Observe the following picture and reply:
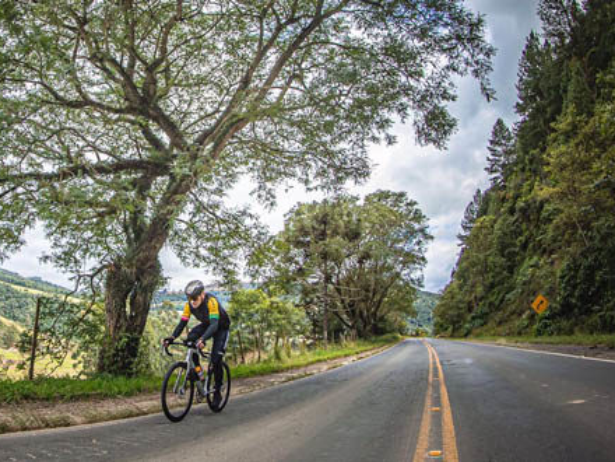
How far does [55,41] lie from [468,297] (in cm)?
5735

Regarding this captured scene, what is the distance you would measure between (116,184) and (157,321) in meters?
5.72

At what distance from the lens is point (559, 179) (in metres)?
22.8

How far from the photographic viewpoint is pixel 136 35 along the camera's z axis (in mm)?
9229

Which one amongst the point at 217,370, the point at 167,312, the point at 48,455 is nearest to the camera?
the point at 48,455

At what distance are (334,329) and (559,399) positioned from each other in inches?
1463

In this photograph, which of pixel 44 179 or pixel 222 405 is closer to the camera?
pixel 222 405

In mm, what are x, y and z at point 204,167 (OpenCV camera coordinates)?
(-2186, -1336, 8128)

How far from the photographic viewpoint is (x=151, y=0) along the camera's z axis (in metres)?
8.24

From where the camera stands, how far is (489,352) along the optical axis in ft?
59.4

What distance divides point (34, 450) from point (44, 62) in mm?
7880

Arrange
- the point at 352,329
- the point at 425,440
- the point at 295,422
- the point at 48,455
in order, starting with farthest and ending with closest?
the point at 352,329 > the point at 295,422 > the point at 425,440 > the point at 48,455

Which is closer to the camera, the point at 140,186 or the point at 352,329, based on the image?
the point at 140,186

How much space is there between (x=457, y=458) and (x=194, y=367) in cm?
374

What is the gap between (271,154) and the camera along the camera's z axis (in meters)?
12.5

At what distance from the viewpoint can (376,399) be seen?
685cm

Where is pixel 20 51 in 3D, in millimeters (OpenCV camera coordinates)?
(-5442, -3402, 6918)

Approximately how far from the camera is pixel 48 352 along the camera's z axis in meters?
8.10

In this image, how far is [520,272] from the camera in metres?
37.8

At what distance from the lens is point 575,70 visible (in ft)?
126

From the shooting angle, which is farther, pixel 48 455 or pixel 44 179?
pixel 44 179

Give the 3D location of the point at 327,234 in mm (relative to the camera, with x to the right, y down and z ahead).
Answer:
(1227, 237, 27206)

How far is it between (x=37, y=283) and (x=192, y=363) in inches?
271
